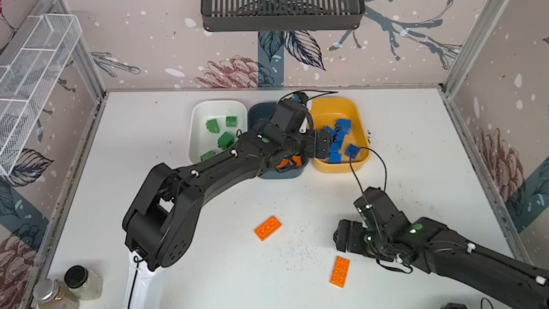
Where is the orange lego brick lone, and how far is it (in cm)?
(341, 266), 85.6 cm
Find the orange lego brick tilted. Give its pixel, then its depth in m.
(271, 225), 0.920 m
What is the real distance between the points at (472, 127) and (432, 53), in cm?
26.4
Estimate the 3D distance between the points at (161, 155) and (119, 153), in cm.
12.5
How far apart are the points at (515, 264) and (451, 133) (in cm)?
67.8
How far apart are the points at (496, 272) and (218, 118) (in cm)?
79.3
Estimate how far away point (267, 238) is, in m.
0.904
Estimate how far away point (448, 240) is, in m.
0.585
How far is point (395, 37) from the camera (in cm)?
113.6
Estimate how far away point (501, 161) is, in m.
1.014
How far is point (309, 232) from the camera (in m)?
0.920
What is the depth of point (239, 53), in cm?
117.9
